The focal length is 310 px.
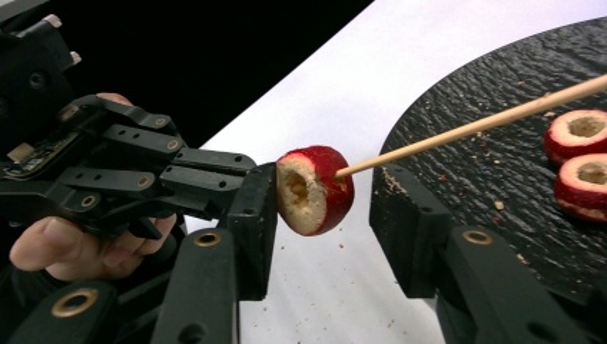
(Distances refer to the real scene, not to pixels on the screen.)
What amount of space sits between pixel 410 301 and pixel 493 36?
0.841ft

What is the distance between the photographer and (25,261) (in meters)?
0.15

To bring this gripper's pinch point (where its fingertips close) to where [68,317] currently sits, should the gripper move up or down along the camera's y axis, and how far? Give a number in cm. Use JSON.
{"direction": "down", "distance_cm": 1.7}

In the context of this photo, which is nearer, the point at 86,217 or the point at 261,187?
the point at 261,187

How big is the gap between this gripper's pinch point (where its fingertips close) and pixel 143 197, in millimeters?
80

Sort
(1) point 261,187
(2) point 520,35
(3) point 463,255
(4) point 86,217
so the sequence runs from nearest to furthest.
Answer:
(3) point 463,255 → (1) point 261,187 → (4) point 86,217 → (2) point 520,35

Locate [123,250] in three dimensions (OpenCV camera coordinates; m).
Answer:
(-0.105, 0.046, 0.181)

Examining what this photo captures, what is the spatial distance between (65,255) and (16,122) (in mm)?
69

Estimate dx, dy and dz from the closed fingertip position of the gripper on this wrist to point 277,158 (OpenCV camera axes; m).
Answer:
(-0.040, -0.022, 0.259)

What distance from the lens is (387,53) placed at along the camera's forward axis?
15.11 inches

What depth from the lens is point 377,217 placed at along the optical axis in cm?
9.8

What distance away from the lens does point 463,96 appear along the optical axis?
230 millimetres

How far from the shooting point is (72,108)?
0.16 metres

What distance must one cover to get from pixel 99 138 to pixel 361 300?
174 millimetres

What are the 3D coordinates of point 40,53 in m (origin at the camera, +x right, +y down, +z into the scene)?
(-0.125, -0.056, 0.147)

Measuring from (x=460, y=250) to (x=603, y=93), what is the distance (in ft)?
0.63

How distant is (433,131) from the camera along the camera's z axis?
8.97 inches

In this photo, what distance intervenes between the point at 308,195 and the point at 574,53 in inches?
8.52

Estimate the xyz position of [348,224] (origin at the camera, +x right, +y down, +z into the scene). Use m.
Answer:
(0.035, 0.040, 0.239)

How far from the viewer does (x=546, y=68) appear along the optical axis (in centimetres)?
20.5

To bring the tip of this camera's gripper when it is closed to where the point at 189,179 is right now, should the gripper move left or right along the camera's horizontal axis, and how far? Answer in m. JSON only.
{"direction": "left", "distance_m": 0.055}

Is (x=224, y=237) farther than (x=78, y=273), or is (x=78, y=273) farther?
(x=78, y=273)

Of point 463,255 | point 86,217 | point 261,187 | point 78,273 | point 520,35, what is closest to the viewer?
point 463,255

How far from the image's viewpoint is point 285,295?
0.745 ft

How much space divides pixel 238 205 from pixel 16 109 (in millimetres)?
147

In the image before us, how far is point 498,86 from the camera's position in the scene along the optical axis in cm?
21.9

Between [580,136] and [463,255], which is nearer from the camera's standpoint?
[463,255]
